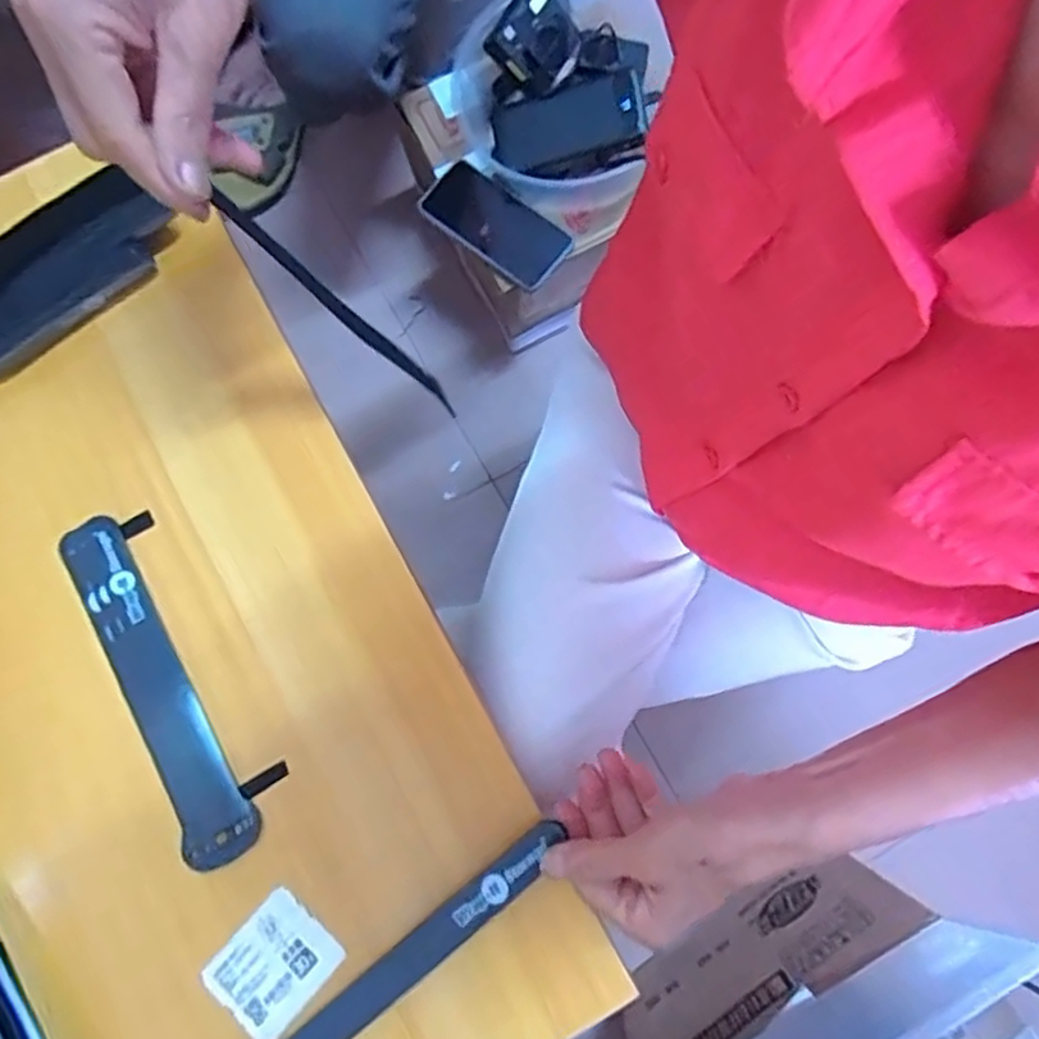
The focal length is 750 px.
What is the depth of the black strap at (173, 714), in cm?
40.5
